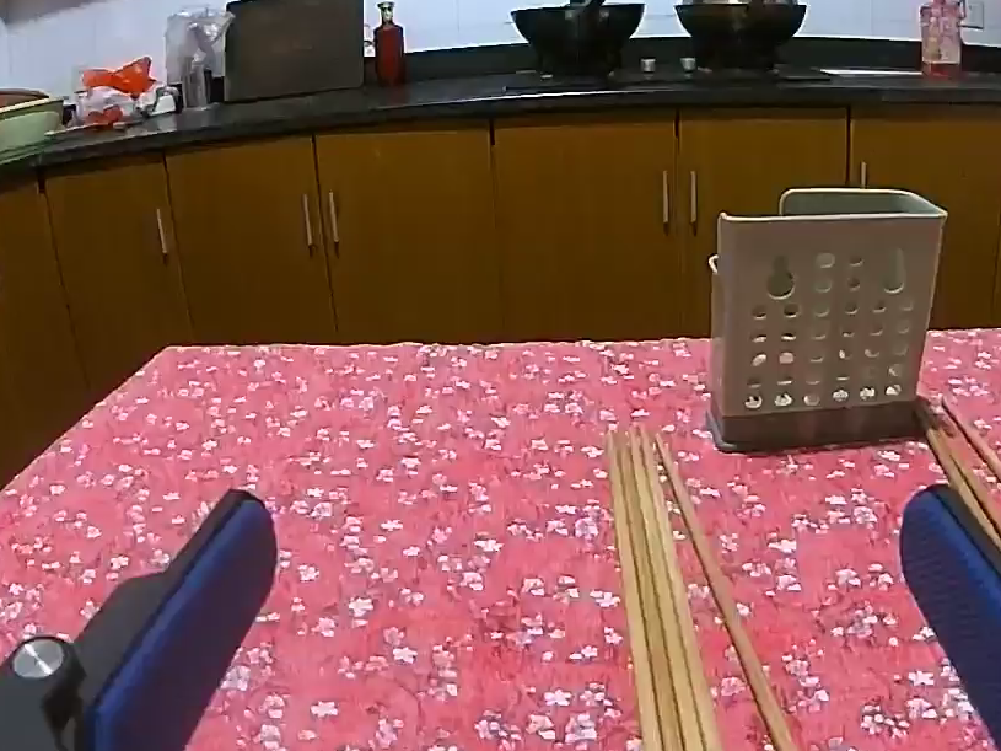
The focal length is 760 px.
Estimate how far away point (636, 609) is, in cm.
31.0
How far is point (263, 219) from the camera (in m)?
1.54
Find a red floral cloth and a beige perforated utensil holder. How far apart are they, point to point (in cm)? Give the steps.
Red floral cloth: at (409, 591), depth ≈ 32.6 cm
Beige perforated utensil holder: at (822, 317), depth ≈ 41.6 cm
Offset across the image ≈ 25.0 cm
Depth offset = 41.6 − 32.6 = 9.0 cm
Distance = √(offset across the image² + depth offset²) = √(25.0² + 9.0²) = 26.6 cm
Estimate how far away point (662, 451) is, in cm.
44.0
